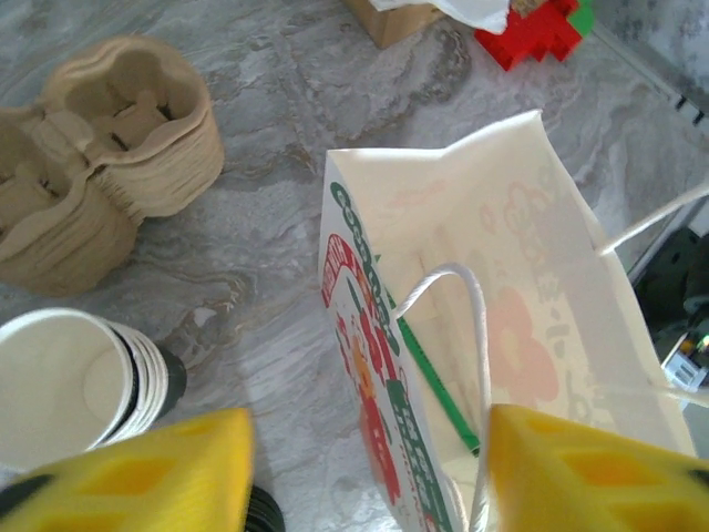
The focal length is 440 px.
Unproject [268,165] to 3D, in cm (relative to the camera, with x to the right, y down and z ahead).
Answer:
(-9.9, -11.0, 47.3)

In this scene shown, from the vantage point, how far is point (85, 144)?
310 mm

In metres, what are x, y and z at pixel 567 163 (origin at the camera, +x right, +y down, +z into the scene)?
(0.245, -0.122, 0.510)

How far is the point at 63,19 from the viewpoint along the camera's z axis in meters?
0.490

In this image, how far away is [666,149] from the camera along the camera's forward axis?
528 millimetres

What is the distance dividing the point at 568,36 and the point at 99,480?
1.964 feet

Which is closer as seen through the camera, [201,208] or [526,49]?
[201,208]

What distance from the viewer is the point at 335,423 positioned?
41.9 cm

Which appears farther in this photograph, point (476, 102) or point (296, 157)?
point (476, 102)

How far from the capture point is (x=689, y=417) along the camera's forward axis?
46.0cm

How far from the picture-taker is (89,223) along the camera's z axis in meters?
0.321

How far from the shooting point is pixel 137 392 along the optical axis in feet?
0.865

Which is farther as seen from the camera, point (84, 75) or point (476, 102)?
point (476, 102)

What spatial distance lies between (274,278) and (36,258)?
201 mm

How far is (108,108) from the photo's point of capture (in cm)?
35.7

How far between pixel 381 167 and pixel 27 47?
1.663 feet

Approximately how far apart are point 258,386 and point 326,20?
0.430 m

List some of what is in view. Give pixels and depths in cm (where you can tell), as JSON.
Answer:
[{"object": "white cord handle", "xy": [481, 333]}, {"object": "thin green strip", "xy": [439, 388], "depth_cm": 42.5}]
